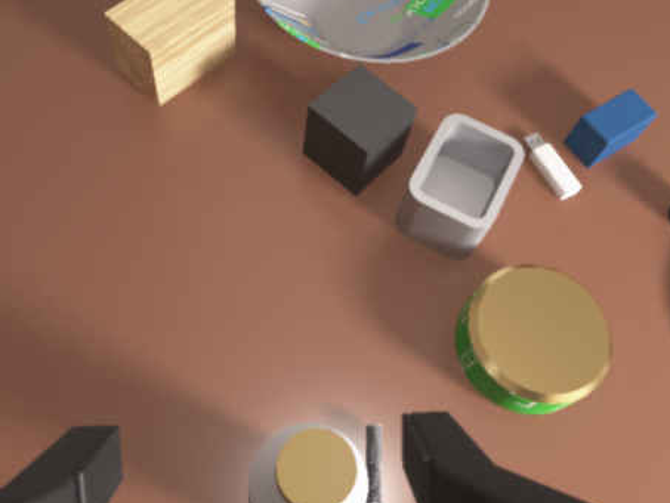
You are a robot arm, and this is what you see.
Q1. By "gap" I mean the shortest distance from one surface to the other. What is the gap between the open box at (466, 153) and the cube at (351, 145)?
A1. 1.7 centimeters

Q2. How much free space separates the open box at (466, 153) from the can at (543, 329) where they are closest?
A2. 2.4 centimeters

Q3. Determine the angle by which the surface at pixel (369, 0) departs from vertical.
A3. 90°

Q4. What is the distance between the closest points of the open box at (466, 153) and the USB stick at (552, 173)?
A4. 3.3 centimeters

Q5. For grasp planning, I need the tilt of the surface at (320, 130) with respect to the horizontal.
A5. 90°

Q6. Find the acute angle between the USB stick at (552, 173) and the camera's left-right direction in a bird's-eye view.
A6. 61°

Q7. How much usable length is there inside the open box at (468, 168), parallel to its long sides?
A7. 6.2 centimeters

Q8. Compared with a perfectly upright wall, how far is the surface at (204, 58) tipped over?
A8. 0°

